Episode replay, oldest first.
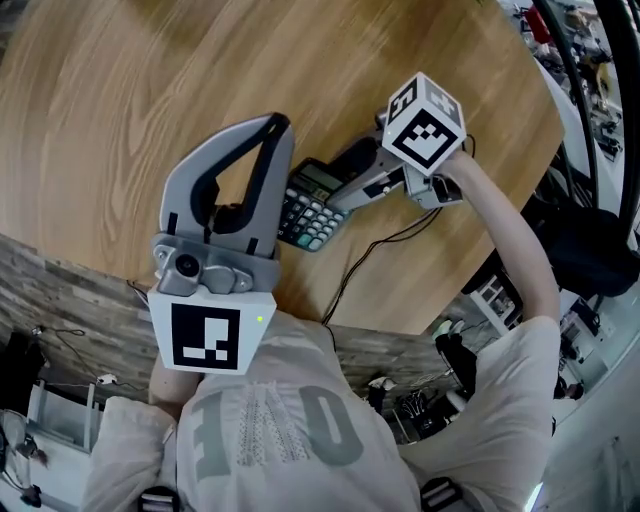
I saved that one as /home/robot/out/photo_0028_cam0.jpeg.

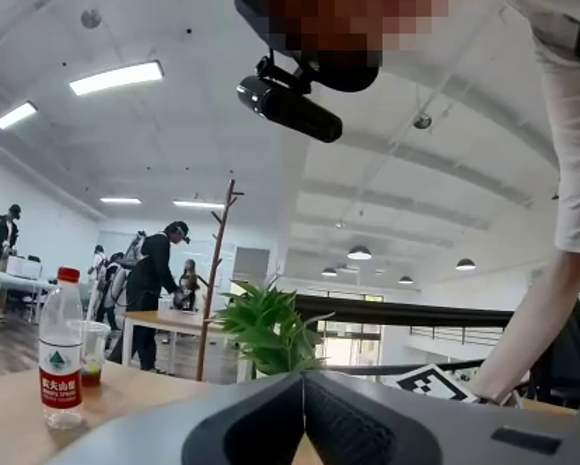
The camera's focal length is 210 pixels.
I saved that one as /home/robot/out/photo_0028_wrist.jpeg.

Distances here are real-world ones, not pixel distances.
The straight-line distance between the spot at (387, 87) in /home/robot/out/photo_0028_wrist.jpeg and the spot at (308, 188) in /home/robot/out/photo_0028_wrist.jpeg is two hundred ninety-three centimetres.
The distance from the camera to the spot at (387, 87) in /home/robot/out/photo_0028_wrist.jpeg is two hundred sixty-five centimetres.
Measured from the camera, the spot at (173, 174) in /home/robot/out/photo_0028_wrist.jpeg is five hundred thirty-nine centimetres away.
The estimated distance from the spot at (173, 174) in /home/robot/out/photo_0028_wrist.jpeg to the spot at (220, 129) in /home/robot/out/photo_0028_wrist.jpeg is two hundred thirty-nine centimetres.
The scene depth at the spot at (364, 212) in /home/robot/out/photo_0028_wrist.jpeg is five hundred eighty-five centimetres.
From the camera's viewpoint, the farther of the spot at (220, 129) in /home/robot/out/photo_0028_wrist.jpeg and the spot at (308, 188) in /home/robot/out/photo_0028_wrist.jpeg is the spot at (308, 188) in /home/robot/out/photo_0028_wrist.jpeg.
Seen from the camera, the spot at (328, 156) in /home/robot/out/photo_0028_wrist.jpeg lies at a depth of four hundred twenty-eight centimetres.
